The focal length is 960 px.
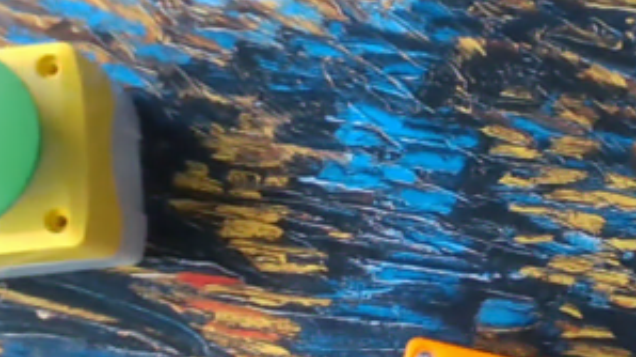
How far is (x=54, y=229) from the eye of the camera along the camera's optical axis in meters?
0.331

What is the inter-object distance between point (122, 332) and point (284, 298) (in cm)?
6.4

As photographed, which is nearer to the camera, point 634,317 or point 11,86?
point 11,86

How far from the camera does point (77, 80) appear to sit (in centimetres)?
33.8

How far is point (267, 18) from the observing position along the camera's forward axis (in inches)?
15.84

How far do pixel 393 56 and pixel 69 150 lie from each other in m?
0.134

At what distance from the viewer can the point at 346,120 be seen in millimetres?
390

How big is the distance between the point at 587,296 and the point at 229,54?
173 millimetres

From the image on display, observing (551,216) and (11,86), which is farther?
(551,216)

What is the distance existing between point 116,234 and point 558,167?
16.9cm

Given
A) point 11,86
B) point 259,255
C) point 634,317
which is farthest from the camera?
point 259,255

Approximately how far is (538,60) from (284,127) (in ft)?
0.347

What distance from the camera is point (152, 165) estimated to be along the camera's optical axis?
15.60 inches

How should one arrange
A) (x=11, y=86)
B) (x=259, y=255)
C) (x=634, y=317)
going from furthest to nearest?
(x=259, y=255) > (x=634, y=317) > (x=11, y=86)

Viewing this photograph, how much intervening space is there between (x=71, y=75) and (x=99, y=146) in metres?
0.025

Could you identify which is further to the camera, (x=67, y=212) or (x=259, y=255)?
(x=259, y=255)

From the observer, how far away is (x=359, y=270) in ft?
1.239

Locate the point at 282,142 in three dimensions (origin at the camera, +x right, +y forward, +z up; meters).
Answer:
(-0.014, 0.392, 0.014)

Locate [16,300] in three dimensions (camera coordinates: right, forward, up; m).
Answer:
(-0.117, 0.391, -0.048)

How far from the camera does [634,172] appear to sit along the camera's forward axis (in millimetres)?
371

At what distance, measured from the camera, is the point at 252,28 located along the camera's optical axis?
0.402 m

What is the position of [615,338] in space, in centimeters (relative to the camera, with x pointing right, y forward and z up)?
(11.5, 36.0, -6.2)

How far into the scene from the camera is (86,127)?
335mm
